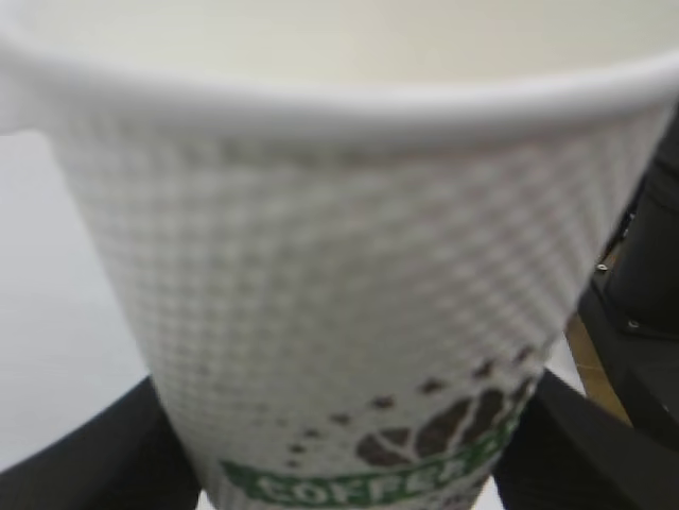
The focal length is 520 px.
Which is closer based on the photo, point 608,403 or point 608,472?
point 608,472

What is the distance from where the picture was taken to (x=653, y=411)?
1.052 ft

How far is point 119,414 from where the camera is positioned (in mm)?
85

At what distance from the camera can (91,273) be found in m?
0.410

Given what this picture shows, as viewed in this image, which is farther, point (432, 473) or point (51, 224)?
point (51, 224)

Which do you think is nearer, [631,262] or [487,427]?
[487,427]

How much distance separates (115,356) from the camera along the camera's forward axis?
341mm

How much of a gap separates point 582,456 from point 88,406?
11.92 inches

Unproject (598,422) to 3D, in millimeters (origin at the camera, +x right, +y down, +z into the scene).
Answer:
(40, 29, 82)

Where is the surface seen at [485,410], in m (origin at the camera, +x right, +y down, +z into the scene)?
(0.019, 0.023, 0.070)

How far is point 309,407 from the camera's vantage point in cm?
6.0

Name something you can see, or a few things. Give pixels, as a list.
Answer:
- cup [349,266]

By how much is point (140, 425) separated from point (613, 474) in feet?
0.222

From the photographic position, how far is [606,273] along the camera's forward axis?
15.11 inches

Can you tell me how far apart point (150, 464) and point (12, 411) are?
276 mm

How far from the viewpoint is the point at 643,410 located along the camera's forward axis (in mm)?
328

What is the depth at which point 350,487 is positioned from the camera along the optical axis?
0.069m
